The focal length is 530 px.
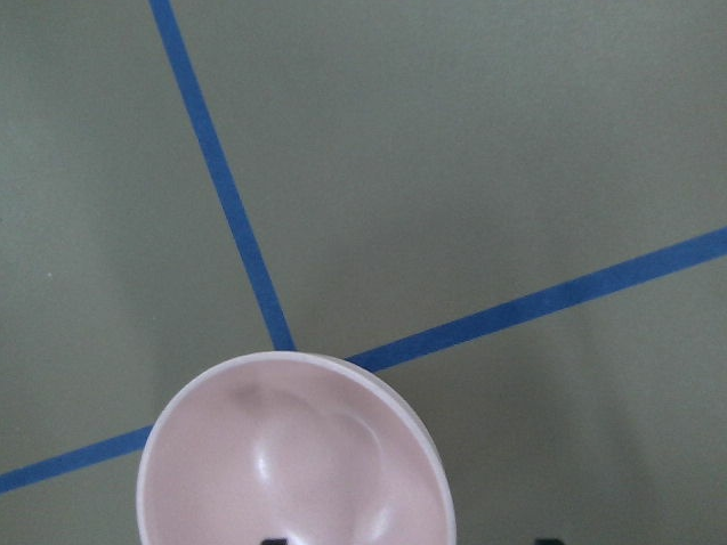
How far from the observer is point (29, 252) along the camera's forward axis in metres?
0.299

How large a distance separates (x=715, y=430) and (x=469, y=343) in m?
0.107

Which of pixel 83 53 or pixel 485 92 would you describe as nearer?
pixel 485 92

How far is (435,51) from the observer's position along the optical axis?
234 millimetres

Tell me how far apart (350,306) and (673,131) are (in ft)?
0.519

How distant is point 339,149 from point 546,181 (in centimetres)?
9.5

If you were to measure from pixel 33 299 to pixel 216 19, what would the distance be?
0.186 m

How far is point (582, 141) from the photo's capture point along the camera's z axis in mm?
223

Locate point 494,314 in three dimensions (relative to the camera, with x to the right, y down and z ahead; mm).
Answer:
(59, 19, 236)

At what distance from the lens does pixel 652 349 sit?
8.76 inches

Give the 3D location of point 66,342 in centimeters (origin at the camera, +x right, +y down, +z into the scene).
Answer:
(-16.7, 3.9, 29.6)

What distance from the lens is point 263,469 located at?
0.255m

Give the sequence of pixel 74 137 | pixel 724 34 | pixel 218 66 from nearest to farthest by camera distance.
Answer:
1. pixel 724 34
2. pixel 218 66
3. pixel 74 137

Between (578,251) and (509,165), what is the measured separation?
47 mm

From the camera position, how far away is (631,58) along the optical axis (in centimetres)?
21.8

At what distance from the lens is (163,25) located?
266mm

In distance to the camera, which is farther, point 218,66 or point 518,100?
point 218,66

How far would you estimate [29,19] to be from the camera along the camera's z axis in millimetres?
287

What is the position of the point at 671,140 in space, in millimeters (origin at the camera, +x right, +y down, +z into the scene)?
(128, -55, 217)

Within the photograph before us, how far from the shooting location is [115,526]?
286 mm

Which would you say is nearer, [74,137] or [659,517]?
[659,517]

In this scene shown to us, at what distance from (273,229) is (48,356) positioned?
156 millimetres

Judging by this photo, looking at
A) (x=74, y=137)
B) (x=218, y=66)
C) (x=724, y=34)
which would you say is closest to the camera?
(x=724, y=34)
